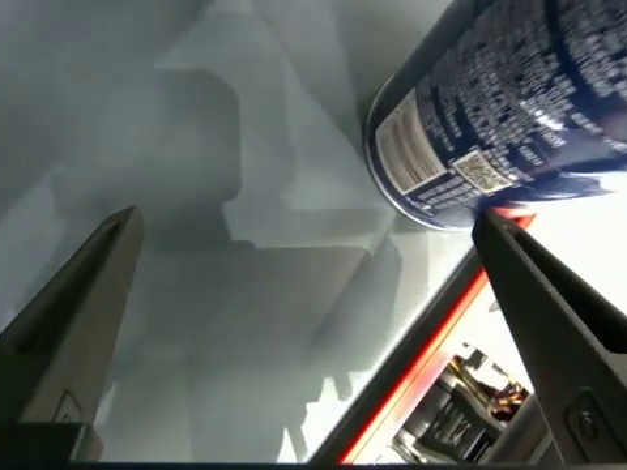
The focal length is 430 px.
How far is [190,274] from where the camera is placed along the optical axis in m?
0.152

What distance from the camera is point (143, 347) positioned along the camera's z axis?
0.483ft

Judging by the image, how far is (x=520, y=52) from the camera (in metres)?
0.087

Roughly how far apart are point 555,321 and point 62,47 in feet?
0.576

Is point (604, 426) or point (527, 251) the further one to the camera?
point (527, 251)

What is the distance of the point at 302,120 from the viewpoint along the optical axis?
0.164 meters

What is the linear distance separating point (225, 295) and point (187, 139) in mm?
59

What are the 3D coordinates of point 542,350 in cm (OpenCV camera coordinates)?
(5.0, 2.5, 9.7)

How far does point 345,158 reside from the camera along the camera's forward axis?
16.4cm

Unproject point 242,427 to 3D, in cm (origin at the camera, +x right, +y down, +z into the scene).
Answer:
(-2.5, 6.9, 15.0)

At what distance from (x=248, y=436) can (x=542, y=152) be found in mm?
127

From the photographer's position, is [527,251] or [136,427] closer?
[527,251]

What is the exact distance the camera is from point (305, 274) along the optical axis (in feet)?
0.519

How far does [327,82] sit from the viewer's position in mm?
166

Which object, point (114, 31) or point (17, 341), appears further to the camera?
point (114, 31)

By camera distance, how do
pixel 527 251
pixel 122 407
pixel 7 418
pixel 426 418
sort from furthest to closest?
pixel 426 418 → pixel 122 407 → pixel 527 251 → pixel 7 418

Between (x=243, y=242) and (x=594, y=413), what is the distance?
11.1cm

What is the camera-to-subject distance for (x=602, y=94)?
7.7 centimetres

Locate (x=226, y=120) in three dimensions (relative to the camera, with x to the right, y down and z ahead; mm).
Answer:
(-33, -43, 159)

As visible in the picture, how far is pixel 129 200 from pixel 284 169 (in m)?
0.057

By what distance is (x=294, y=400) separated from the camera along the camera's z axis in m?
0.153

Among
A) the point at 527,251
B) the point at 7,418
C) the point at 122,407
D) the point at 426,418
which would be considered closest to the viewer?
the point at 7,418
